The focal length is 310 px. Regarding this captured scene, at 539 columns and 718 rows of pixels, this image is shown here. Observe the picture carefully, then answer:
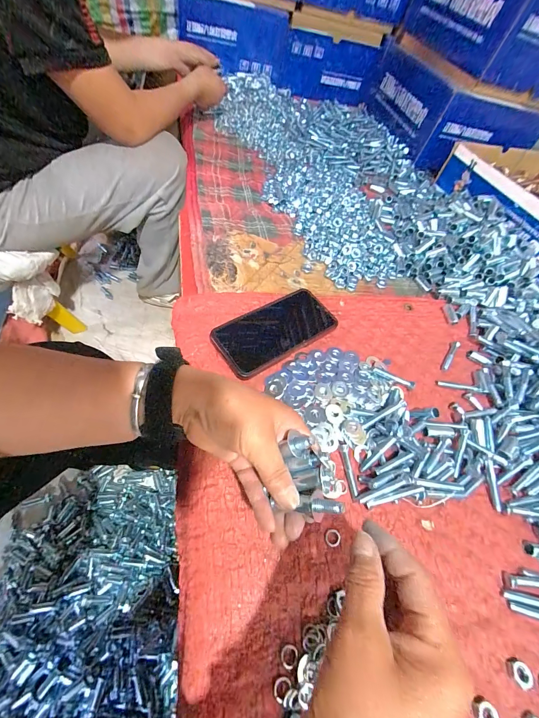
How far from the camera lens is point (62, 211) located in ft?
1.871

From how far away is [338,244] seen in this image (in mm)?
519

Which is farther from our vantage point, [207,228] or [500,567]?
[207,228]

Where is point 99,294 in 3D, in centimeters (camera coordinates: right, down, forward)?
(-53.0, -20.5, 93.9)

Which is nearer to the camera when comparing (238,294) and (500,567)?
(500,567)

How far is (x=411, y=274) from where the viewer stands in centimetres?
53.8

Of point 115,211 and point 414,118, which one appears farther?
point 414,118

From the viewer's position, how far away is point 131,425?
0.241 meters

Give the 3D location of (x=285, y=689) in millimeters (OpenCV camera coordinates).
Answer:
(12, 253, 245)

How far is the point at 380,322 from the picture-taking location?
46.6 centimetres

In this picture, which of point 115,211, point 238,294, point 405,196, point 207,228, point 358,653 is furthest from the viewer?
point 405,196

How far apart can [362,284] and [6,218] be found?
64.8 centimetres

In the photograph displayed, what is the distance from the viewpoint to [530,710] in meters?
0.270

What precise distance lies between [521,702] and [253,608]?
23.5 centimetres

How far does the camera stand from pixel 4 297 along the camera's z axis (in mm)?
628

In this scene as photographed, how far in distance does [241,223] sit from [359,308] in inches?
9.71

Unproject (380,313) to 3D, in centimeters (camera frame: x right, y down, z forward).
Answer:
(17.0, -7.2, 47.7)

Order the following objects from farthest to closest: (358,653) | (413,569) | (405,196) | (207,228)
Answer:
(405,196)
(207,228)
(413,569)
(358,653)

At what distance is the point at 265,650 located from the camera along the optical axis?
256 millimetres

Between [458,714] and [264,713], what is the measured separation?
15.8cm

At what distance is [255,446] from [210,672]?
0.597 feet

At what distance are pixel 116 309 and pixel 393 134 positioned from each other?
0.958m

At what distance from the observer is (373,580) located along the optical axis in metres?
0.193
